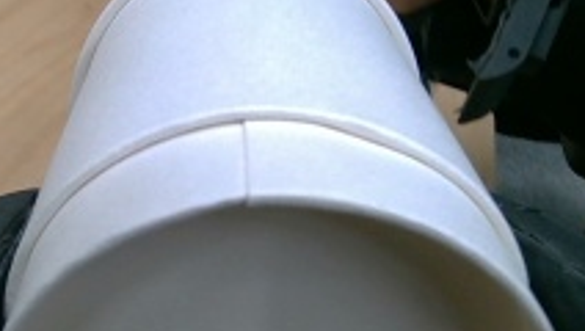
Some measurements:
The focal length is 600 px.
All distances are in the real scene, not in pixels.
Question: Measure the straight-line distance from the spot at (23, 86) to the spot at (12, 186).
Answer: 9.8 cm

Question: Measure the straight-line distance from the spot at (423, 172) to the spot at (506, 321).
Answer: 2.0 cm

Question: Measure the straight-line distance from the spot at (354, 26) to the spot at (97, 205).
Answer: 5.0 cm

